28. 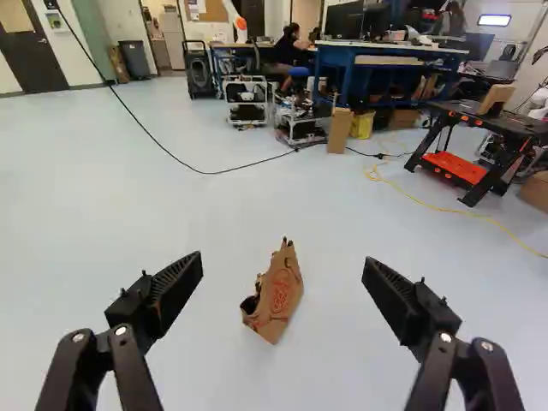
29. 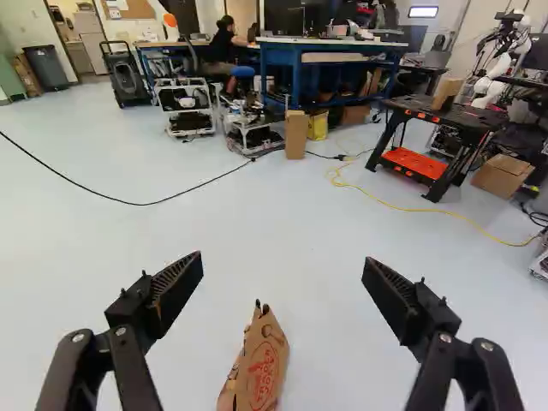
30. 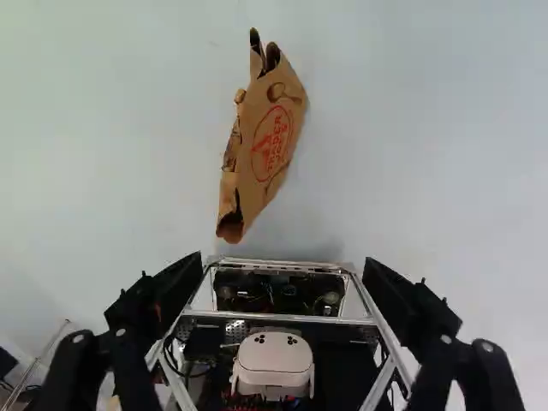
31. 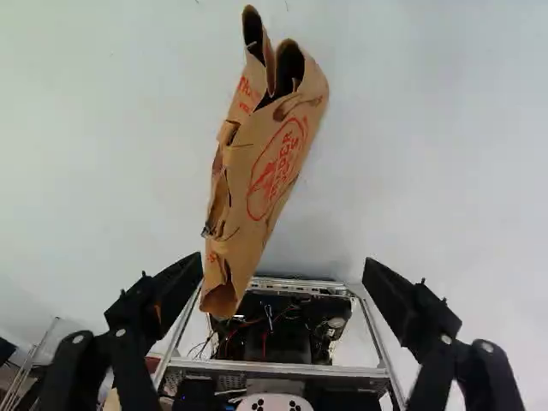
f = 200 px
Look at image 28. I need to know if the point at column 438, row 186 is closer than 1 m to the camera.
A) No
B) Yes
A
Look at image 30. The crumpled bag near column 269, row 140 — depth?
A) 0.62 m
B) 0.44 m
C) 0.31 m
B
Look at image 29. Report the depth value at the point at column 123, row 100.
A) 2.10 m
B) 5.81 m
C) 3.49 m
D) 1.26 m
C
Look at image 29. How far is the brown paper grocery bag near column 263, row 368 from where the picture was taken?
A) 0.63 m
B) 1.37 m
A
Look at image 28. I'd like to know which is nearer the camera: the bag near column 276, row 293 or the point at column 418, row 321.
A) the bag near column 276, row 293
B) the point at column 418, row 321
B
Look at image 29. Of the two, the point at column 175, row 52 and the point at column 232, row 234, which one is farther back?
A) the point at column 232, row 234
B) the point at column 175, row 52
B
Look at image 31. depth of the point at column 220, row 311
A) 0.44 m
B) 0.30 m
B
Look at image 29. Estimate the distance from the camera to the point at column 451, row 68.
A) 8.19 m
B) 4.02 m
B
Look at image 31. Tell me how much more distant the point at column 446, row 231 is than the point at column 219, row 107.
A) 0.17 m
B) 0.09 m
A
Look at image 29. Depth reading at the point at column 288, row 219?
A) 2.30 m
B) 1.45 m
B
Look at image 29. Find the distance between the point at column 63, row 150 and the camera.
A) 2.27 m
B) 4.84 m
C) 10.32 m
A
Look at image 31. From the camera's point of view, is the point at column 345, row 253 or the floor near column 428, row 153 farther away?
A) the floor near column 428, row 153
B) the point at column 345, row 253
B
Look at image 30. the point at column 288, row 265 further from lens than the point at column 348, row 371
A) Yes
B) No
A
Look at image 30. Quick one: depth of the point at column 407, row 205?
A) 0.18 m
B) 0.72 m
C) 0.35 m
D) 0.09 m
B
